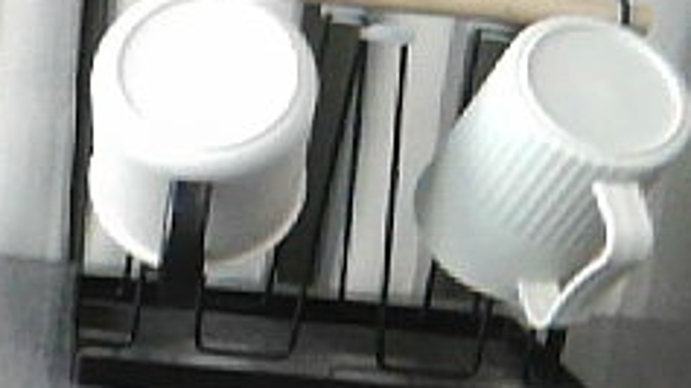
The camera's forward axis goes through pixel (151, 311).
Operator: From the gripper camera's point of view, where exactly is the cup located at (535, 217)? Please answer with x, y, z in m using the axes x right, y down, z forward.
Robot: (0.148, -0.037, 0.553)
